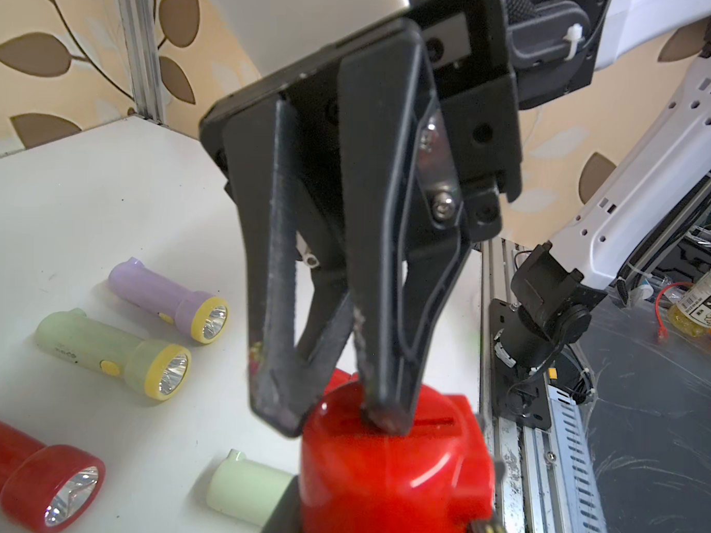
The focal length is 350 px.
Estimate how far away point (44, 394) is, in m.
0.289
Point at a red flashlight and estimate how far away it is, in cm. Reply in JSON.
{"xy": [43, 482], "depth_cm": 21.8}
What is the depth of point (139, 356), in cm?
29.0
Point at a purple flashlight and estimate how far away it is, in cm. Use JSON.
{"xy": [191, 310], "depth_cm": 33.8}
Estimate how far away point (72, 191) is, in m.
0.467
